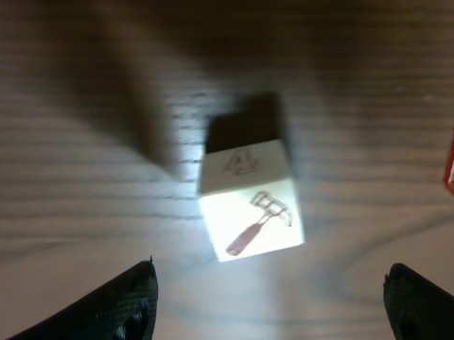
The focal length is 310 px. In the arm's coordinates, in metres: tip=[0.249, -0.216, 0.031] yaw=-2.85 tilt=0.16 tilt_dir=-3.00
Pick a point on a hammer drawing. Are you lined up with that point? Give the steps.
Hammer drawing: pixel (245, 238)
Spot straight below the gripper: (264, 253)
Gap right in the image ≈ -0.006 m
Gap up in the image ≈ 0.007 m
Image right, in the arm's axes = (cos(yaw), sin(yaw)) = (cos(-2.85), sin(-2.85)) = (-0.958, -0.287)
Image up, in the arm's axes = (-sin(yaw), cos(yaw)) = (0.287, -0.958)
Move = gap right × image right + gap up × image up = -0.006 × (-0.958, -0.287) + 0.007 × (0.287, -0.958) = (0.008, -0.005) m
Target = tip + move = (0.249, -0.216) + (0.008, -0.005) = (0.257, -0.221) m
Distance to move = √(0.008² + (-0.005)²) = 0.009 m
Lined up (within 0.02 m)? 0.009 < 0.02, so yes
